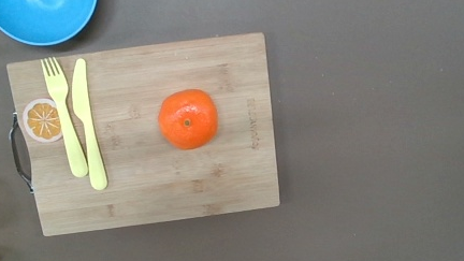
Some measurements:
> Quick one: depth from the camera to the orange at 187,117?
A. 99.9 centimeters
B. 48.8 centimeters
B
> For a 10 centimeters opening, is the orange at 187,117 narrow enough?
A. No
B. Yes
B
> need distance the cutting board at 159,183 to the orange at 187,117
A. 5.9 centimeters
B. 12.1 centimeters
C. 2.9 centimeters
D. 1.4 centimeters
B
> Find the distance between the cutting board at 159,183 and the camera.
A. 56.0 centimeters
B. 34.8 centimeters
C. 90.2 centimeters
A
